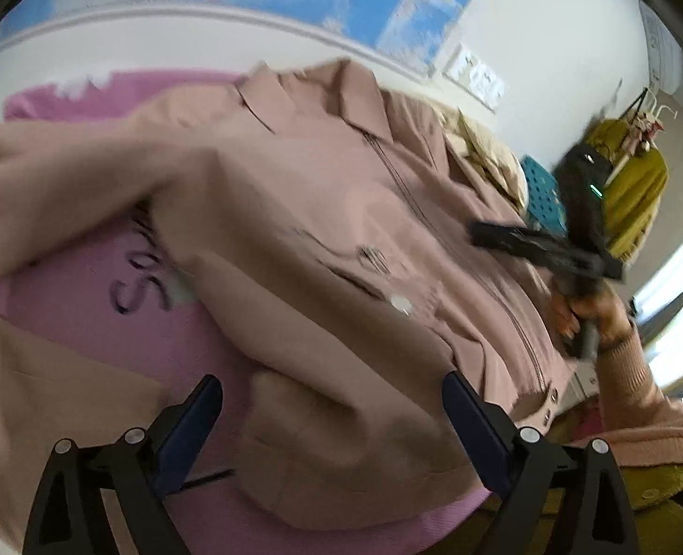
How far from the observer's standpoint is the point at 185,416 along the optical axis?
7.4cm

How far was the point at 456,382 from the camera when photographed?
9.9 centimetres

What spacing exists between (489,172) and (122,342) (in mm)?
575

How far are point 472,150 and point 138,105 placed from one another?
0.538 metres

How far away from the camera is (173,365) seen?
0.117m

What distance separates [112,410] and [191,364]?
0.158 feet

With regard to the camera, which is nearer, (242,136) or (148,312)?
(148,312)

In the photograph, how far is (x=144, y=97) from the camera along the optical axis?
0.261 m

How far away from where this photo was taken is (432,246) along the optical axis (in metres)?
0.283

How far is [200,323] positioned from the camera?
138 millimetres

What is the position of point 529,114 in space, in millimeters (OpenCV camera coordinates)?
(586, -518, 643)

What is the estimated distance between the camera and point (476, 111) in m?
0.575

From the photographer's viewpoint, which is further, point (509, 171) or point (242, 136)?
point (509, 171)

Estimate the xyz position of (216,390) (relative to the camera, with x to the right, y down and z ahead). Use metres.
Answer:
(-0.047, 0.042, 0.095)

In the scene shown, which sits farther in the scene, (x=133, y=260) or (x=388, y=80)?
(x=388, y=80)

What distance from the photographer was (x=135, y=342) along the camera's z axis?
11.3cm

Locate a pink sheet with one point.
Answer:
(73, 312)

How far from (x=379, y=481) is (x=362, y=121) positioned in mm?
408

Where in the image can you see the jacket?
(330, 237)
